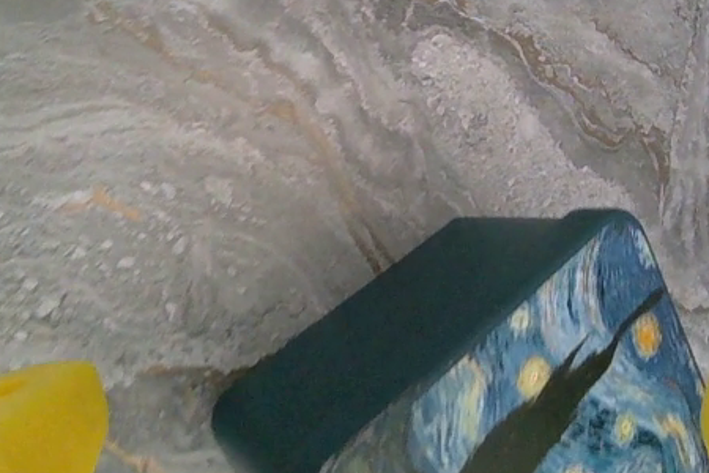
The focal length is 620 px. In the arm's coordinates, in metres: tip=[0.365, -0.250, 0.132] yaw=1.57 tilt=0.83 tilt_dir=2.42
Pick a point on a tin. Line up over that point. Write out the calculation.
Tin: pixel (512, 417)
Going straight down, the gripper lands at: (176, 318)
Error right in the picture ≈ 0.064 m
Error up in the picture ≈ -0.022 m
Picture right, in the arm's axes = (cos(yaw), sin(yaw)) = (cos(1.57), sin(1.57)) = (0.001, 1.000)
Picture up, in the arm's axes = (-sin(yaw), cos(yaw)) = (-1.000, 0.001)
Move = error right × picture right + error up × picture up = 0.064 × (0.001, 1.000) + (-0.022) × (-1.000, 0.001) = (0.022, 0.064) m
Goal = tip + move = (0.365, -0.250) + (0.022, 0.064) = (0.387, -0.186) m
Length of the move = √(0.022² + 0.064²) = 0.068 m
Lined up already (within 0.02 m)? 0.068 ≥ 0.02, so no
